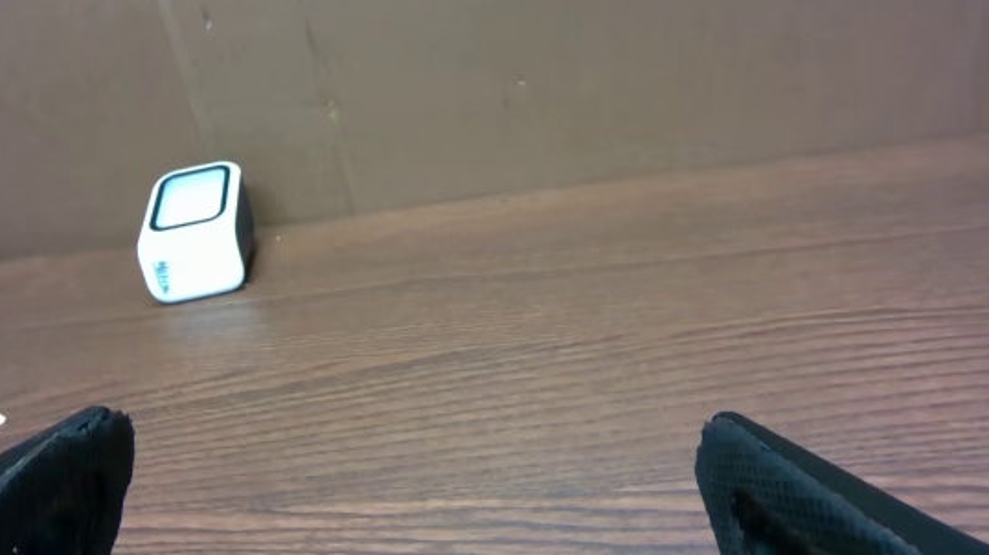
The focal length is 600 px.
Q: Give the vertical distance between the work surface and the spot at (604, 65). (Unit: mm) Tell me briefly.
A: Its height is 115 mm.
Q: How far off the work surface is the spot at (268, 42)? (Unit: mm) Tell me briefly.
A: It's 191 mm up.
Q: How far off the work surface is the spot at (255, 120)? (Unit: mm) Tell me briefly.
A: Its height is 116 mm.
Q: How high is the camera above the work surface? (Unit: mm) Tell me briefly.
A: It's 252 mm up.
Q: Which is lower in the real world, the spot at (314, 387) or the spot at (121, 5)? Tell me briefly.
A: It's the spot at (314, 387).
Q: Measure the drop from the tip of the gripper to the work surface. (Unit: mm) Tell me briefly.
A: I'd estimate 182 mm.
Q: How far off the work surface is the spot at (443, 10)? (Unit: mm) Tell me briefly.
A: Its height is 191 mm.
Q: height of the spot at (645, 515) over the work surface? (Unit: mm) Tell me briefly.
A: It's 0 mm up.
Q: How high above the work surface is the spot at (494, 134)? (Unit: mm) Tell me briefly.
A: It's 64 mm up.
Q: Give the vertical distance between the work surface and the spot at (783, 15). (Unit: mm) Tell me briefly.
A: It's 135 mm up.
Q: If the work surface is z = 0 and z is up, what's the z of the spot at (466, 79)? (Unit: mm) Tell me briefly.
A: Its height is 123 mm.
